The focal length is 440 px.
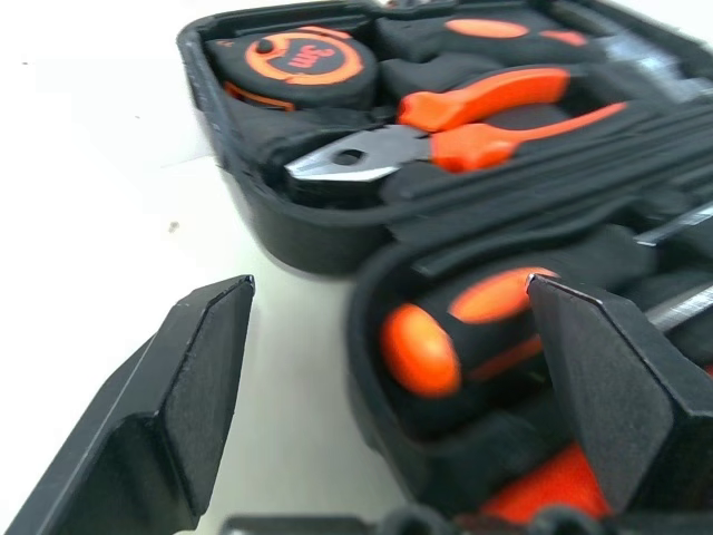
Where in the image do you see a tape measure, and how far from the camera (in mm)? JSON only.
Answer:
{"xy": [295, 61], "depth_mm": 168}

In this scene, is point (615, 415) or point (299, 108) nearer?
point (615, 415)

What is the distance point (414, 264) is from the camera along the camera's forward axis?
109 millimetres

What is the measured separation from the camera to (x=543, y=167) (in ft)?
0.440

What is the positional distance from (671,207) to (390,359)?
100 mm

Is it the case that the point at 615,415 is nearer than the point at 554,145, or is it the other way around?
the point at 615,415

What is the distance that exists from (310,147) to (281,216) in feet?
0.103

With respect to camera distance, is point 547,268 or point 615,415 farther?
point 547,268

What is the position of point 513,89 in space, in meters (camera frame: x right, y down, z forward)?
(0.058, -0.067, 0.163)

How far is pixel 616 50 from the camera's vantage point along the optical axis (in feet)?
0.679

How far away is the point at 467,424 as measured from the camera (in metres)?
0.099

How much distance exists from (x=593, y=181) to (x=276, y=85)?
111 millimetres

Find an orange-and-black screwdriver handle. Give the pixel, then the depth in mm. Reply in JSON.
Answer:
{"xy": [446, 336], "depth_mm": 98}

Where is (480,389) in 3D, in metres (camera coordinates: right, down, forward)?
(0.028, 0.028, 0.101)

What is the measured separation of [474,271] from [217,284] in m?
0.062

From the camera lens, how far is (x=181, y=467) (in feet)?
0.207

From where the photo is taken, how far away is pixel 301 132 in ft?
0.460

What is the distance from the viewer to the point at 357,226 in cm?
11.6

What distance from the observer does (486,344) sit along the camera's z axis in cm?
10.0
